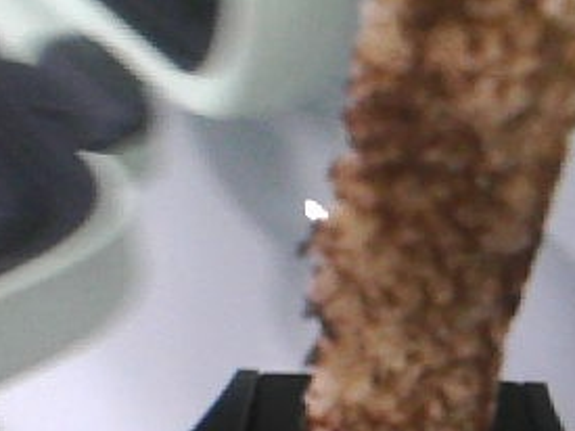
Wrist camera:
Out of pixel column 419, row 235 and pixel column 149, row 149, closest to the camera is pixel column 419, row 235.
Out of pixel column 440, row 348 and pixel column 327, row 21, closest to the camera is pixel column 440, row 348.
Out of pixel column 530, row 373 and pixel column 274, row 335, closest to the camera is pixel column 530, row 373.
